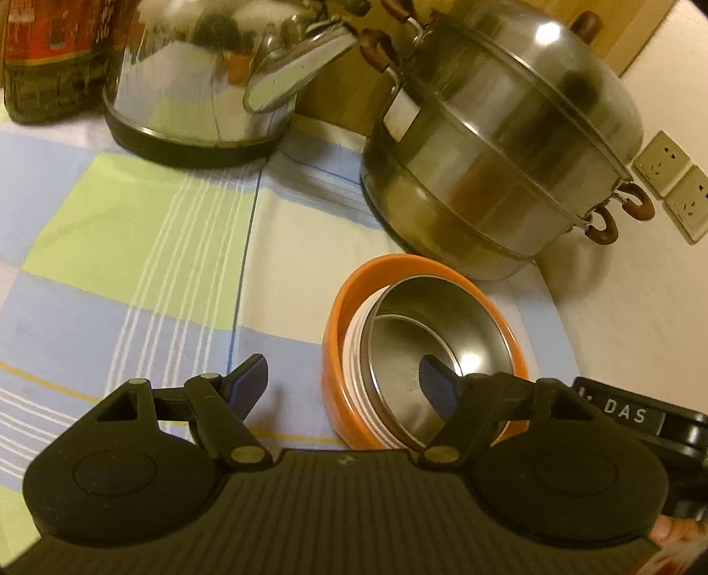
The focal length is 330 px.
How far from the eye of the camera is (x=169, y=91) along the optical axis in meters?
0.220

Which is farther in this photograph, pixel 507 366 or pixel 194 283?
pixel 194 283

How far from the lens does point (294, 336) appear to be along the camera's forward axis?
23.6cm

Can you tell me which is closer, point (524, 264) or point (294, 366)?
point (294, 366)

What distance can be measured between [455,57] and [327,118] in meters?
0.262

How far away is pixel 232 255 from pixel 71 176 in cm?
18.1

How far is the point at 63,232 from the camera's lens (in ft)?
0.613

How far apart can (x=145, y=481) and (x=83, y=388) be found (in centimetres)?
15.9

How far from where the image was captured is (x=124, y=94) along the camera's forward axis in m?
0.216

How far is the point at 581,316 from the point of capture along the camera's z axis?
1.370ft

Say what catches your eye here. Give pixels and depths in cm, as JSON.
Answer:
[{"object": "white bowl", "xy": [354, 350], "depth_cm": 16.2}, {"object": "steel bowl", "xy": [447, 323], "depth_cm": 22.9}]

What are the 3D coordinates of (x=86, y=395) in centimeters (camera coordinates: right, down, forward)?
(-15.6, 6.9, 14.5)

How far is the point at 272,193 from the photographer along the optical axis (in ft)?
1.023

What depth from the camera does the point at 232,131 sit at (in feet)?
0.878

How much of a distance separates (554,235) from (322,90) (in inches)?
13.86

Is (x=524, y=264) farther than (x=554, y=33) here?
Yes

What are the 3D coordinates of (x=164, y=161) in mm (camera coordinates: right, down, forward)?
(-173, -113, 267)

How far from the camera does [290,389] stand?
21.2 centimetres
